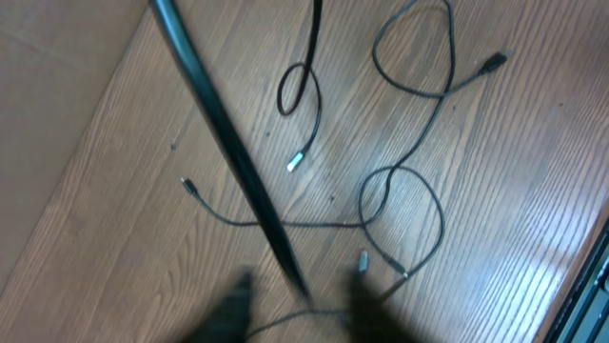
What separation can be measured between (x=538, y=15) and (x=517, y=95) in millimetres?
114

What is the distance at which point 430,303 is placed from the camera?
409 mm

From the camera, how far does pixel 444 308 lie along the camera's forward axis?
0.405m

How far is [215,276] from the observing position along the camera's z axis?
46.2 centimetres

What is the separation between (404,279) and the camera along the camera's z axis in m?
0.417

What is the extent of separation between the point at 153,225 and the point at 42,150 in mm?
208

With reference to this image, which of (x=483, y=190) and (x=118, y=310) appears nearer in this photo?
(x=483, y=190)

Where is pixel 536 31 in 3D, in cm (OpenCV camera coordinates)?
(31.3, -18.9, 41.4)

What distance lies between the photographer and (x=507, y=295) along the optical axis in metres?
0.394

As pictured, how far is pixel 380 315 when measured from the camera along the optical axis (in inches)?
2.66

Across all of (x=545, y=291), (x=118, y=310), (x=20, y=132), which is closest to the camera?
(x=545, y=291)

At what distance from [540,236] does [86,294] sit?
2.219 feet

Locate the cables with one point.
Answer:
(404,181)

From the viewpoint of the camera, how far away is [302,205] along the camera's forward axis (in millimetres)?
449

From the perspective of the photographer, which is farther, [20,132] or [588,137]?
[20,132]

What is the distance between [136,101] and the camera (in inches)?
20.10

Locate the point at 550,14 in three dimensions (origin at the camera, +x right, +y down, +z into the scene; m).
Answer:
(0.330, -0.212, 0.413)

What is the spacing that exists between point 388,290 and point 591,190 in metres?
0.287
